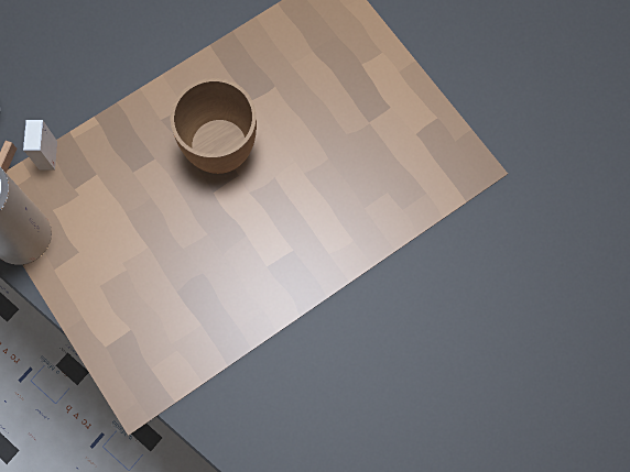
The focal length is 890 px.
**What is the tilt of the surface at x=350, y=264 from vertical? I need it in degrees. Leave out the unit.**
90

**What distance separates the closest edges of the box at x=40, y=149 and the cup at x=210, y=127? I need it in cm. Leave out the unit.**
11.2

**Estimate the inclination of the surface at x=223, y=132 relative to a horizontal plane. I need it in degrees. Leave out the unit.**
0

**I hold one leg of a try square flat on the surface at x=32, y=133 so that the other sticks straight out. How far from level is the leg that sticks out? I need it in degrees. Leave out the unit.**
90

